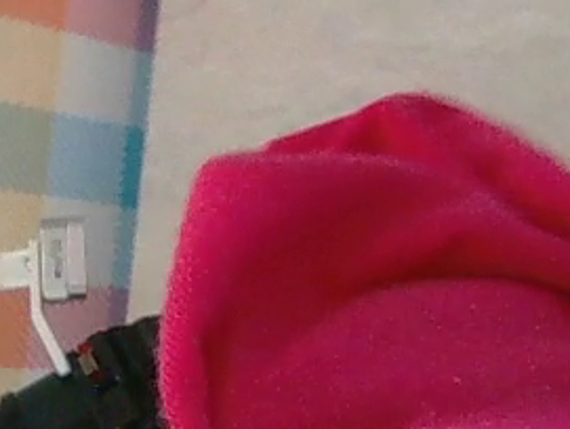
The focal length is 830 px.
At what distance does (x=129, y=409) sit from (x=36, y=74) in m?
0.525

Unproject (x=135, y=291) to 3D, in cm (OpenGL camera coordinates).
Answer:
(-14.5, -7.4, -79.8)

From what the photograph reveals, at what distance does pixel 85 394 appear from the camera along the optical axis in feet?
1.296

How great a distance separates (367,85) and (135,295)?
1.124 feet

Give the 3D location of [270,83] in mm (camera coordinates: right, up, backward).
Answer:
(-13, 107, -667)

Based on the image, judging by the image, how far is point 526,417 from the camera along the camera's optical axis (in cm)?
12.2

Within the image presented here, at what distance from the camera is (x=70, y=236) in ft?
1.374

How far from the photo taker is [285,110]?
2.125ft

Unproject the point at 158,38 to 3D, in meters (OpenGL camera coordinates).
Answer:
(-0.129, 0.179, -0.827)

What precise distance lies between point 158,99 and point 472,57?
388mm

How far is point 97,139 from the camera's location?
0.867 meters

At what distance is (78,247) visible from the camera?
0.420 metres

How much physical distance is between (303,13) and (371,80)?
104 millimetres

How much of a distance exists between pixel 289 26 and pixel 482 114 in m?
0.215

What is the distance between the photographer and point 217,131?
720 millimetres

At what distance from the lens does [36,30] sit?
826mm

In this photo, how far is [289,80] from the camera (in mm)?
647
